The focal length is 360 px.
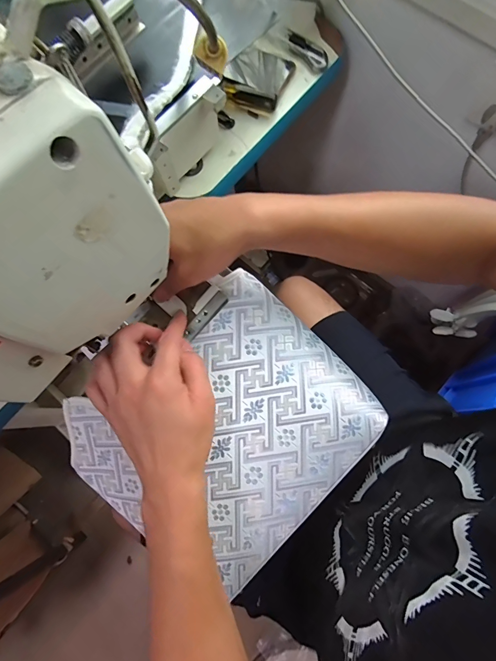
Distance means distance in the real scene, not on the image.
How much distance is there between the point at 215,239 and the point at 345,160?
0.680 meters

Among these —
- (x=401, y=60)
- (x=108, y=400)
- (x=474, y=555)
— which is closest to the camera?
(x=474, y=555)

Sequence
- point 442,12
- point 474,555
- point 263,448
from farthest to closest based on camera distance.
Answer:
point 442,12 → point 263,448 → point 474,555

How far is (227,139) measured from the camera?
571mm

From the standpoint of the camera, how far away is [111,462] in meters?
0.384

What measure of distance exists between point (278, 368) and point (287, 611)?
0.380 meters

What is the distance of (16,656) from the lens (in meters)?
1.019

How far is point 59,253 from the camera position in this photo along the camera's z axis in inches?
6.81

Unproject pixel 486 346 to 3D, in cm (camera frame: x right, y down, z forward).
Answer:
(63.3, 4.1, 95.0)

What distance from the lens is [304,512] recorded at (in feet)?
1.190

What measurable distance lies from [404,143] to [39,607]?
1516 millimetres

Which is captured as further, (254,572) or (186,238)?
(254,572)

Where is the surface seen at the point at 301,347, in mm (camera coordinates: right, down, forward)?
(57, 18, 380)

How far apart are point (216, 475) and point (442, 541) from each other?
0.657 ft

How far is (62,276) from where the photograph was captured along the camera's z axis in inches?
7.21

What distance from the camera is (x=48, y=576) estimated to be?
3.422ft

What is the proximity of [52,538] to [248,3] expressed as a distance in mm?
1380

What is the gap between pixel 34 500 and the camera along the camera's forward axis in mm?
1098

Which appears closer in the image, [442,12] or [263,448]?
[263,448]

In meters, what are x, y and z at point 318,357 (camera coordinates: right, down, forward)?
(0.074, 0.029, 0.379)

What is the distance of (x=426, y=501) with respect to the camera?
0.950ft

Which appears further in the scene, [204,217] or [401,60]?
[401,60]

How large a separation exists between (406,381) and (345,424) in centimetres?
32.3
